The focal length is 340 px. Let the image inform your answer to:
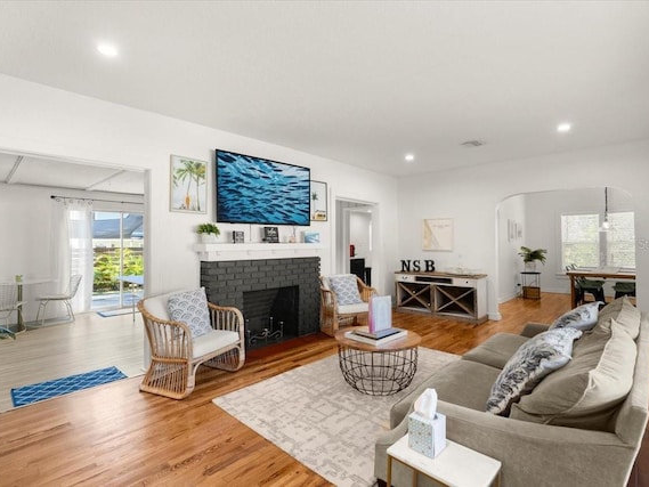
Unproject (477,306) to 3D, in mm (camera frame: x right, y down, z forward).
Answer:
(2476, 1015, 5532)

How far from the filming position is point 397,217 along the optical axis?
23.0 ft

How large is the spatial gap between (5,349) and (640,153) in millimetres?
8519

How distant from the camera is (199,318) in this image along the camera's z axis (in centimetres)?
341

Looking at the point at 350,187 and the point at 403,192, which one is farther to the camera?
the point at 403,192

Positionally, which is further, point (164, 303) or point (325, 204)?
point (325, 204)

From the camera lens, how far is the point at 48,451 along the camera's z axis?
2.26 metres

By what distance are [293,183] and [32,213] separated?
4903mm

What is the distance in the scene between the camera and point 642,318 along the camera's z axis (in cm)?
240

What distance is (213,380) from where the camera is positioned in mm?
3365

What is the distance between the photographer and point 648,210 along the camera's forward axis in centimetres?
436

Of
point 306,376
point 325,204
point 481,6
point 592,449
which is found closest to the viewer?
point 592,449

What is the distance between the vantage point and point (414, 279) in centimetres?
627

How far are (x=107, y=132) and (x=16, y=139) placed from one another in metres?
0.67

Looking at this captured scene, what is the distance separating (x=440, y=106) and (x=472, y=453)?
9.90ft

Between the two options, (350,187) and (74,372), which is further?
(350,187)

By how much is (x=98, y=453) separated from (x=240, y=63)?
9.25 ft

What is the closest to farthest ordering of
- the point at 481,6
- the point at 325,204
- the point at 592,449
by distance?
the point at 592,449
the point at 481,6
the point at 325,204

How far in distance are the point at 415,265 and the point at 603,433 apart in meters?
5.39

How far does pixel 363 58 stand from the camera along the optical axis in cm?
249

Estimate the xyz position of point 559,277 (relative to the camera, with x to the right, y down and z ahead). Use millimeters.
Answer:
(6085, 885, 8808)

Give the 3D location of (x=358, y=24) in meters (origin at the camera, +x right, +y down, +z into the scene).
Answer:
(0.21, -1.33, 2.10)

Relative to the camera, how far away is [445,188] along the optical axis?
6.35 m
